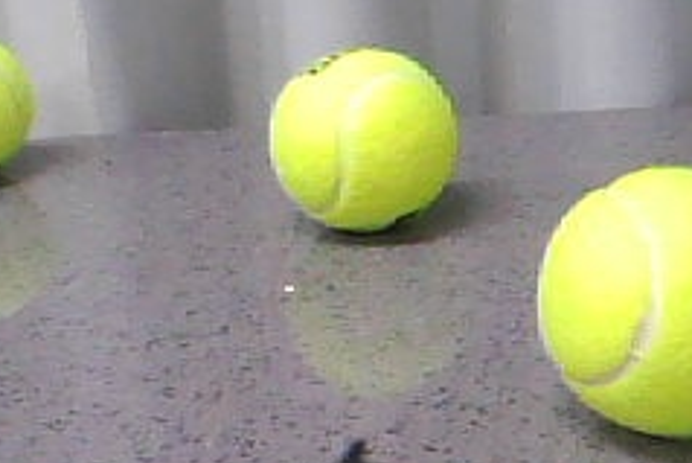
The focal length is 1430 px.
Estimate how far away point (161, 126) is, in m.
0.70
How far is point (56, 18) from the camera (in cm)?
67.2
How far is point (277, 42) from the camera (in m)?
0.69
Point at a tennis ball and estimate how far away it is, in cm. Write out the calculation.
Position in the image: (678, 281)
Opposite edges: (678, 167), (678, 435)
Apparent size = 435 - 167 = 268 px
Real size: about 6.6 cm
Distance from the camera = focal length * real size / apparent size = 1430 * 6.6 / 268 = 35.2 cm
